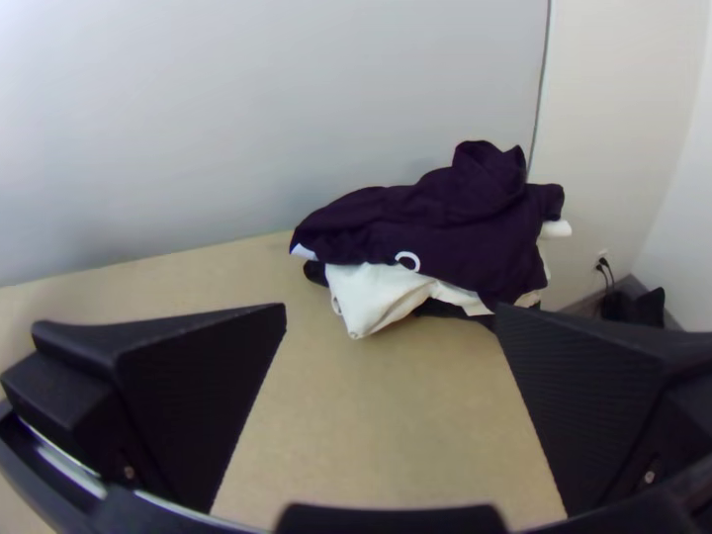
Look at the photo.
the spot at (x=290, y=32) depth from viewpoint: 43 centimetres.
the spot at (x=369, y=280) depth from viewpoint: 37 centimetres.
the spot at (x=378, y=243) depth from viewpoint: 36 centimetres.
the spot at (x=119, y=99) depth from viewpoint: 41 centimetres.
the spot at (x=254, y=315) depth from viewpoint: 9 centimetres.
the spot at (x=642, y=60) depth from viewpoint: 57 centimetres.
